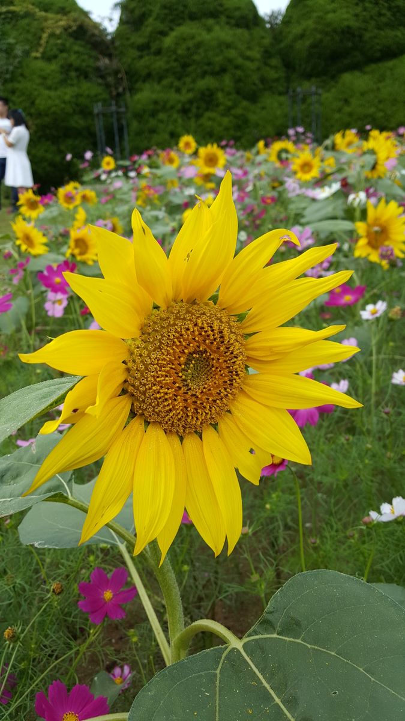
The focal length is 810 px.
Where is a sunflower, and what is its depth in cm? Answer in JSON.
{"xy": [187, 371], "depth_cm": 44.3}
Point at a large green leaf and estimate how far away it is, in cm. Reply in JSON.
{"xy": [67, 523], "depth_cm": 51.5}
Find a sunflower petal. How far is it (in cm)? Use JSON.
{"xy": [152, 486], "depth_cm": 41.6}
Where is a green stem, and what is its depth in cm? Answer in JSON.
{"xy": [147, 605], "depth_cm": 53.6}
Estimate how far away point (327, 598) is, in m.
0.404
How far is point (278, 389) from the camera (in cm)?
44.6
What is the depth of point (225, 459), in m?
0.441
